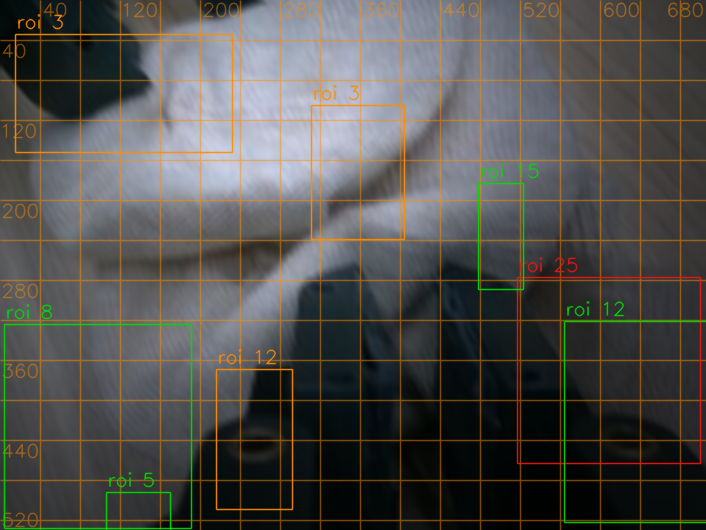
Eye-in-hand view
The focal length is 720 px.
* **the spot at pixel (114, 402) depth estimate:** 0.104 m
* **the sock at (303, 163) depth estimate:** 0.094 m
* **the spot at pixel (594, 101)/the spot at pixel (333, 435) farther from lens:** The spot at pixel (594, 101)
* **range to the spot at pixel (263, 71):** 0.103 m
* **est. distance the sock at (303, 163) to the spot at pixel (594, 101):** 0.081 m
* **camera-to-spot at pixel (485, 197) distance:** 0.089 m
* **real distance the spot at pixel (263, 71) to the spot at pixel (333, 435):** 0.057 m
